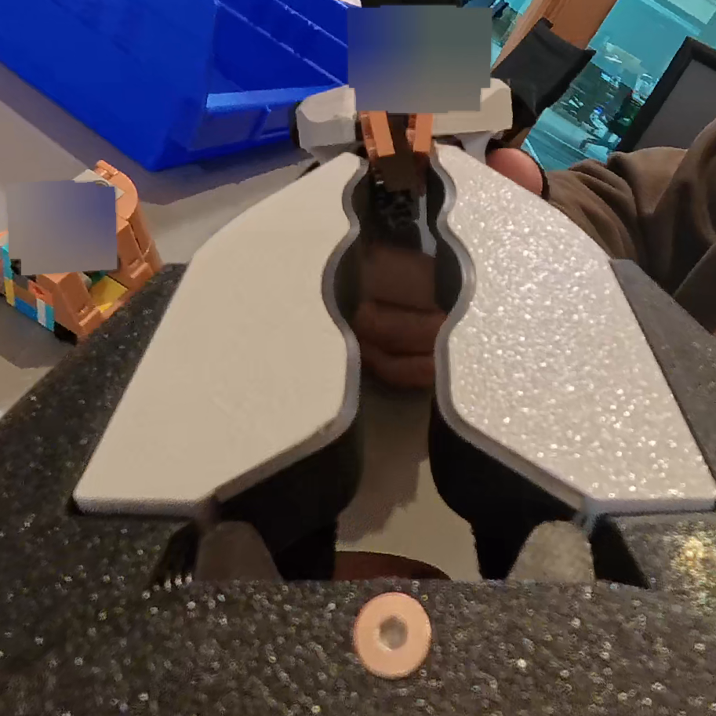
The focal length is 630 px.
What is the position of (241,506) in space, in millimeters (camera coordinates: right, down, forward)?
(-12, 14, 71)

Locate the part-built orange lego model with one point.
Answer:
(85, 291)

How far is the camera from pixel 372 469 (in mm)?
259

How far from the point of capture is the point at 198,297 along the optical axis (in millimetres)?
91

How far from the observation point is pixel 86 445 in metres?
0.07

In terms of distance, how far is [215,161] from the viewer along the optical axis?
1.238 ft

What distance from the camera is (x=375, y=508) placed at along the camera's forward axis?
0.25 metres

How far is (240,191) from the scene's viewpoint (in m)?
0.37

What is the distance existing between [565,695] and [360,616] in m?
0.02

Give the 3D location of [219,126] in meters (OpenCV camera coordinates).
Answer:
(-0.073, -0.123, 0.316)

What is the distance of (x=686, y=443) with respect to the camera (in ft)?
0.23

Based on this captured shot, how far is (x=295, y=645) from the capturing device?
0.06 metres
